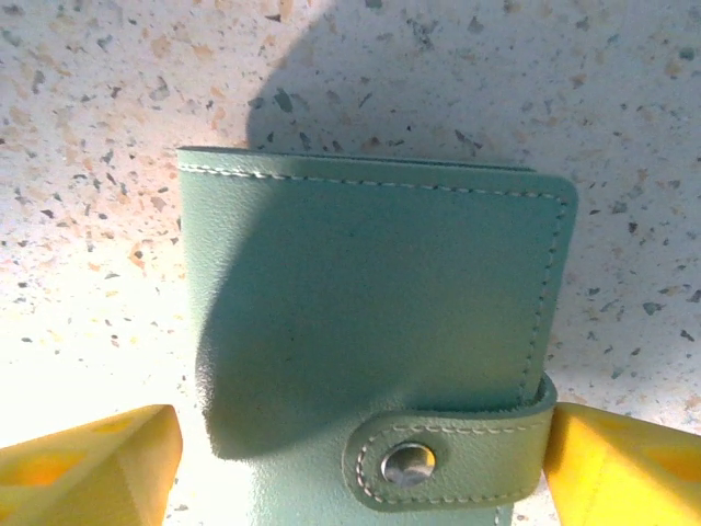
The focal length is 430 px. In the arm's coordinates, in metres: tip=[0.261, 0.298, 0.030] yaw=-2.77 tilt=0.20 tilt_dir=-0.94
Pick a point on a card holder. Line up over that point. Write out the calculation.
Card holder: at (372, 329)
Going straight down, the gripper lands at: (358, 426)
Offset right in the picture ≈ 0.003 m
Offset up in the picture ≈ 0.027 m
Picture right, in the arm's axes = (cos(yaw), sin(yaw)) = (cos(-2.77), sin(-2.77)) = (-0.932, -0.363)
Picture up, in the arm's axes = (-sin(yaw), cos(yaw)) = (0.363, -0.932)
Move = offset right · picture right + offset up · picture up = 0.003 · (-0.932, -0.363) + 0.027 · (0.363, -0.932) = (0.007, -0.026) m
New position = tip + move = (0.261, 0.298) + (0.007, -0.026) = (0.268, 0.272) m
Distance to move = √(0.007² + (-0.026)²) = 0.027 m
Lined up to begin with (within 0.02 m)? 0.027 ≥ 0.02, so no
